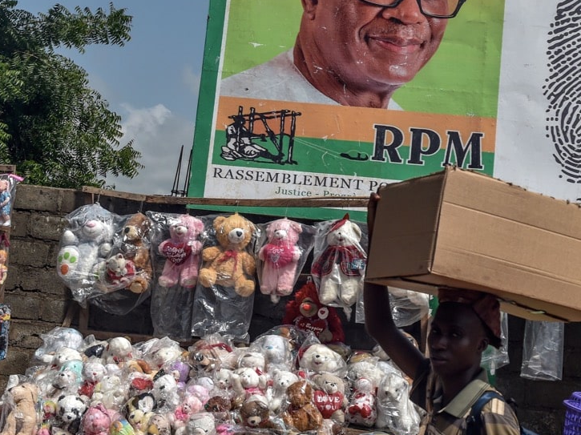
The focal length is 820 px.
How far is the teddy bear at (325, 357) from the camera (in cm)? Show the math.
Edges: (298, 362), (345, 362)
Physical size ≈ 33.1 cm
Apparent size = 345 - 298 = 47 px
Distance from the camera = focal length * physical size / apparent size = 820 * 33.1 / 47 = 577.5 cm
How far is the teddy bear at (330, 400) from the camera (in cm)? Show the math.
Edges: (328, 372), (328, 418)
Physical size ≈ 30.3 cm
Apparent size = 418 - 372 = 46 px
Distance from the camera = focal length * physical size / apparent size = 820 * 30.3 / 46 = 540.1 cm
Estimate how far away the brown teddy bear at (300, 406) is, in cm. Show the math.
Edges: (303, 379), (303, 432)
Physical size ≈ 33.4 cm
Apparent size = 432 - 379 = 53 px
Distance from the camera = focal length * physical size / apparent size = 820 * 33.4 / 53 = 516.8 cm
